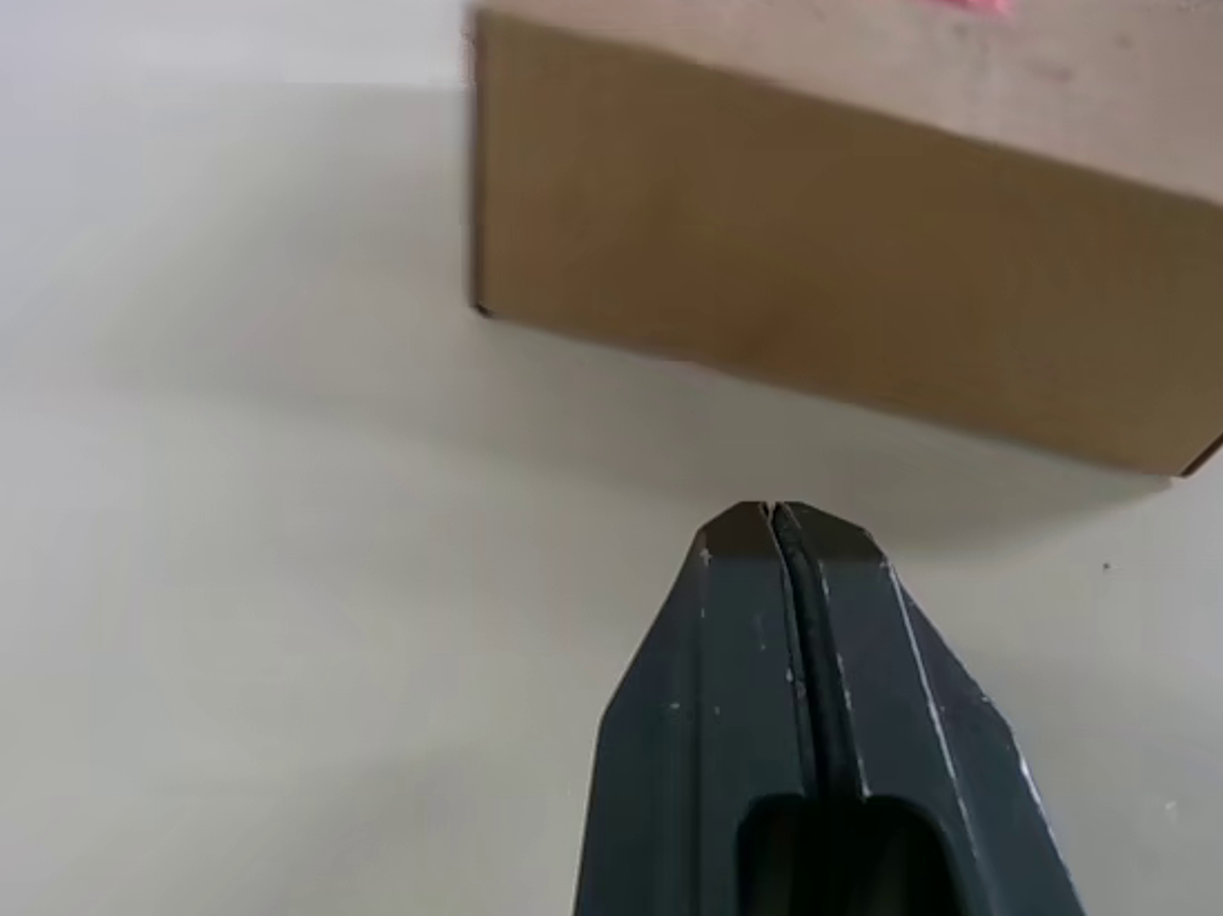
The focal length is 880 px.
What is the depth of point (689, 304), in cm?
15.4
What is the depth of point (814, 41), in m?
0.134
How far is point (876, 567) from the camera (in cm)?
7.2
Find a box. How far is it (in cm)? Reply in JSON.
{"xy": [1072, 223], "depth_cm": 13.6}
